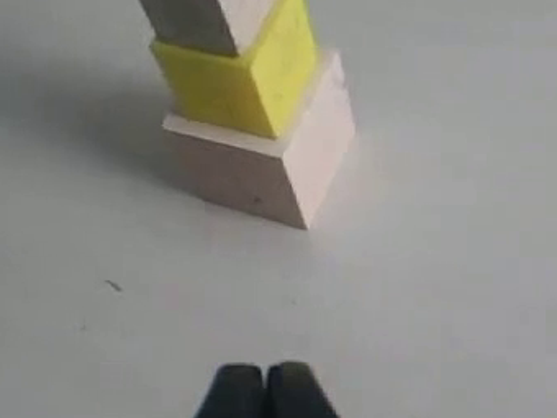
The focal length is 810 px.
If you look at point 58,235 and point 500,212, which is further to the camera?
point 58,235

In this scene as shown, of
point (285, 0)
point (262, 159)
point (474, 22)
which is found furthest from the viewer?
point (474, 22)

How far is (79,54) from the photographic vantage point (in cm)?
62.0

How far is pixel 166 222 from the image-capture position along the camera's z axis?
1.715ft

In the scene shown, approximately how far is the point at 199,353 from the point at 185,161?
0.375ft

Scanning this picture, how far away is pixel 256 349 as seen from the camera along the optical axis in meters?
0.464

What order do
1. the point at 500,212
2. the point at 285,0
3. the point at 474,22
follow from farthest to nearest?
1. the point at 474,22
2. the point at 500,212
3. the point at 285,0

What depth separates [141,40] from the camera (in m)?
0.614

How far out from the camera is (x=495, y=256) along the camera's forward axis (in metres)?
0.466

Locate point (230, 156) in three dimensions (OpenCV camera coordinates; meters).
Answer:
(-0.028, -0.030, 0.458)

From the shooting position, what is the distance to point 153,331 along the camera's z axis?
483 mm

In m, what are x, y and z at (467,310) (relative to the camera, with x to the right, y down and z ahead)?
(0.105, 0.056, 0.452)

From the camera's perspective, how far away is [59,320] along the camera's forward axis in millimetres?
500

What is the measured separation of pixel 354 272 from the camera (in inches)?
18.79

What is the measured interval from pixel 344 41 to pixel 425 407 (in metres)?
0.267

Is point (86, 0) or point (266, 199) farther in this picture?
point (86, 0)

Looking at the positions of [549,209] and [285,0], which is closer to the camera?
[285,0]

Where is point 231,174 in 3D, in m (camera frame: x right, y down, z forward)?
(-0.028, -0.020, 0.475)

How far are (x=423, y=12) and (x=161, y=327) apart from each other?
286mm

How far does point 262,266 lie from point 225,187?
53mm

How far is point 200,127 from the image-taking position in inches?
17.91

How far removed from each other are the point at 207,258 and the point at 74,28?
249 mm

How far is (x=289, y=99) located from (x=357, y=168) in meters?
0.096
